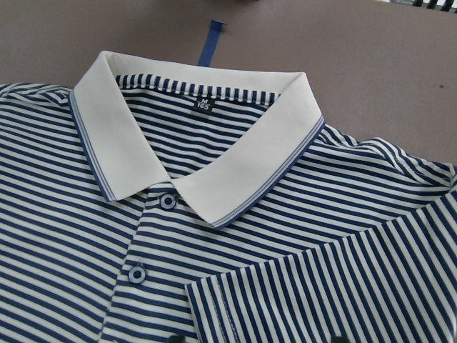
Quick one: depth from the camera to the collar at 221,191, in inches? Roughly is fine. around 9 inches
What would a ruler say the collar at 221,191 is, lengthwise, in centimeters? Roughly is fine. around 16 centimeters
